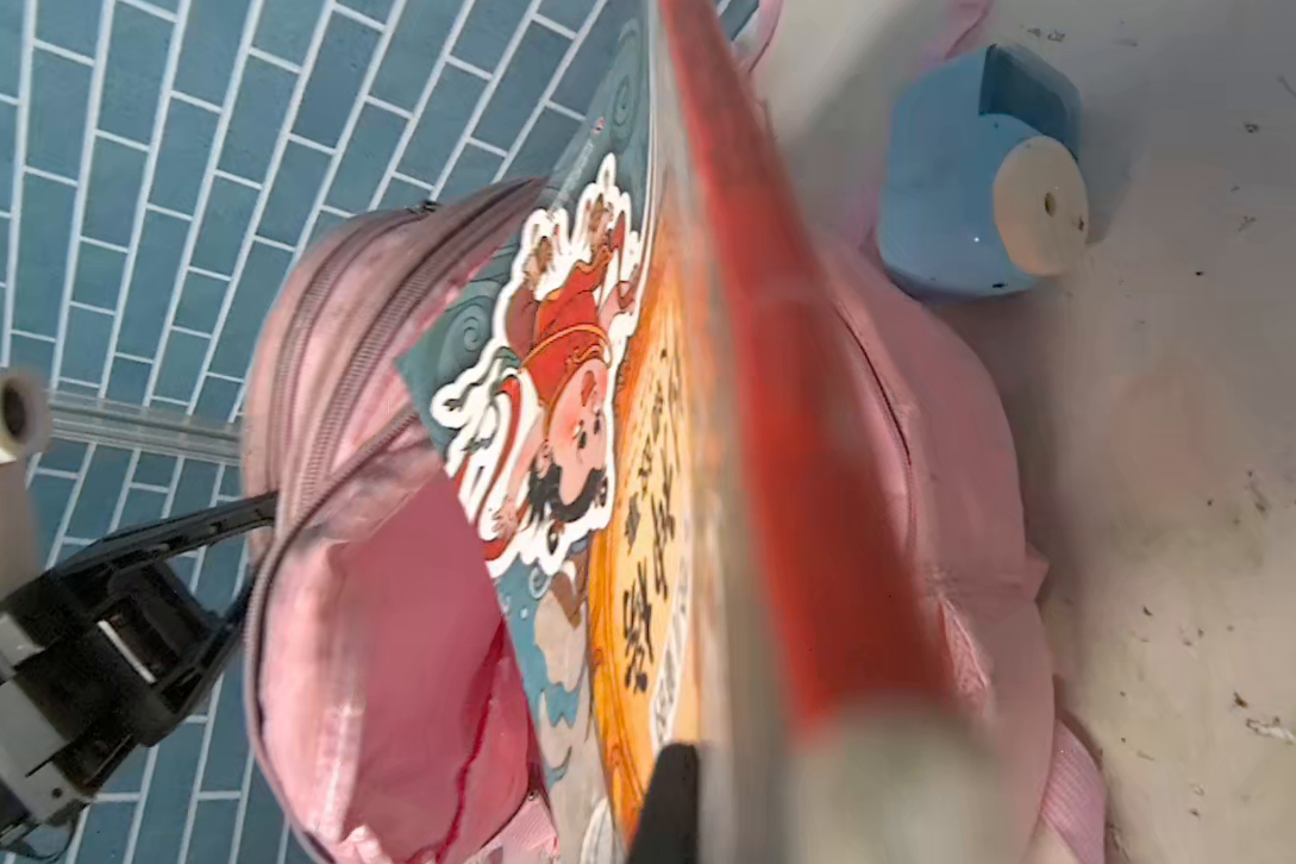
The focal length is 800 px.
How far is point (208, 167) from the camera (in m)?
0.661
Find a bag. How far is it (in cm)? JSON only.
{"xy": [371, 584], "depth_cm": 27.9}
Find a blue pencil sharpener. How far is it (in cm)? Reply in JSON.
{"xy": [982, 223], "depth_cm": 28.1}
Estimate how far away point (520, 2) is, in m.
0.593
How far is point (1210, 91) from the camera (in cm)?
29.0
